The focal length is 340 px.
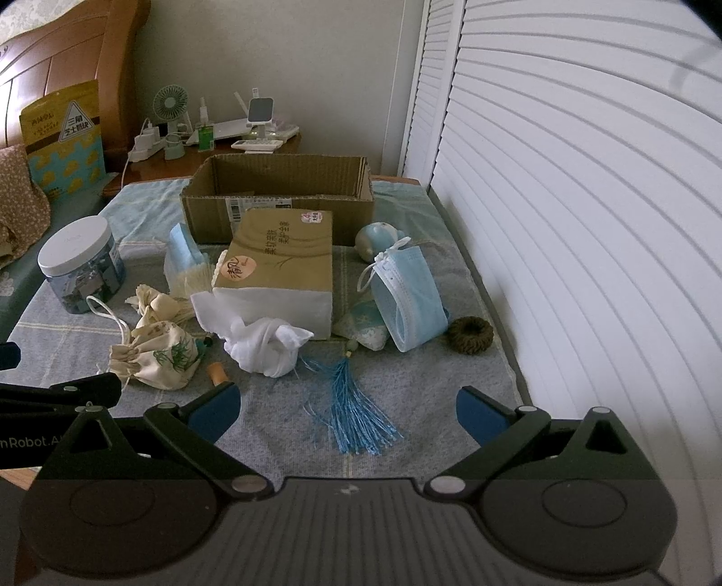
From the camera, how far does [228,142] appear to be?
0.827 metres

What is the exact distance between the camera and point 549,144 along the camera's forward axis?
0.791ft

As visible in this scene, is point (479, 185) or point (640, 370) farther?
point (479, 185)

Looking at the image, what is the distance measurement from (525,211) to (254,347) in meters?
0.278

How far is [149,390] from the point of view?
0.772 ft

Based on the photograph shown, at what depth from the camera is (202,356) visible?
0.263 meters

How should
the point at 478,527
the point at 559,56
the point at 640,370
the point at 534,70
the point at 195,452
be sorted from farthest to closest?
the point at 534,70 → the point at 559,56 → the point at 640,370 → the point at 195,452 → the point at 478,527

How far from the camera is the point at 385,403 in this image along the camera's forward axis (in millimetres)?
250

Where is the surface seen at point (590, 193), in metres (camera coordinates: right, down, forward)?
(0.177, -0.089, 0.198)

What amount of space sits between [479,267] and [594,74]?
273 millimetres

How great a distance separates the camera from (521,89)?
267 millimetres

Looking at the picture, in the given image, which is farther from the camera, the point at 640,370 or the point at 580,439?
the point at 640,370

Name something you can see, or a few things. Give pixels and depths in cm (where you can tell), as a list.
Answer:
- tissue pack (280, 270): 26.1 cm
- blue tassel (357, 406): 24.7 cm
- open cardboard box (280, 194)
- brown hair tie (469, 336)

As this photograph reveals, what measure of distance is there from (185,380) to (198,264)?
126 mm

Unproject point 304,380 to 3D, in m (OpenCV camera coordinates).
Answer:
(-0.040, 0.055, 0.260)

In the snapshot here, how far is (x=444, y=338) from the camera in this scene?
0.992 feet

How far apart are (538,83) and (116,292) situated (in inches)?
19.63

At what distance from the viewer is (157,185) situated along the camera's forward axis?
0.501 m
